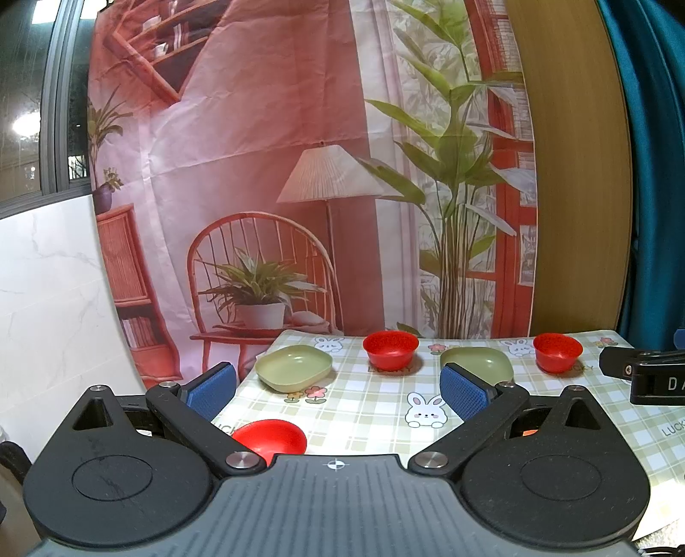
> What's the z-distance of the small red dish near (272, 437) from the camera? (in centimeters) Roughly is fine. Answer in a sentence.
The small red dish near (272, 437) sits about 41 cm away.
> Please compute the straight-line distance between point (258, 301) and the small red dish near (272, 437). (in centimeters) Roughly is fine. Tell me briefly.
About 44 cm.
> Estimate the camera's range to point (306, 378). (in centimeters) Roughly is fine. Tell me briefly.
56 cm from the camera.
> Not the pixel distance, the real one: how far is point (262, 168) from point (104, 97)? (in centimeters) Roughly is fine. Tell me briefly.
About 63 cm apart.
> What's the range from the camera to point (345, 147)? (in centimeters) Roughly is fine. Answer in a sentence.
It's roughly 64 cm from the lens.
